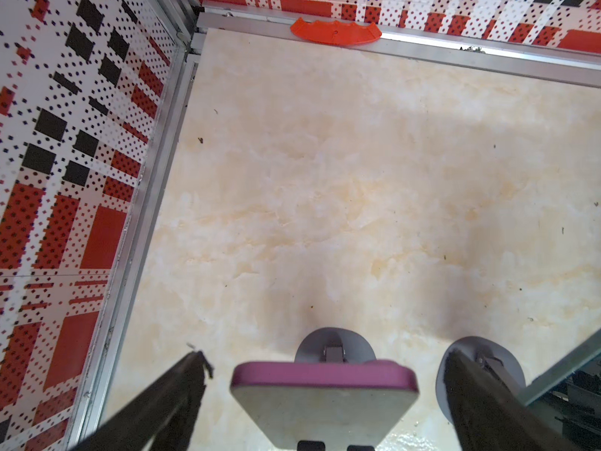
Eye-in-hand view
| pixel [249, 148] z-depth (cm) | 29.6 |
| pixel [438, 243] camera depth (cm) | 25.7 |
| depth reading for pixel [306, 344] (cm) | 25.7 |
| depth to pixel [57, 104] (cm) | 25.4 |
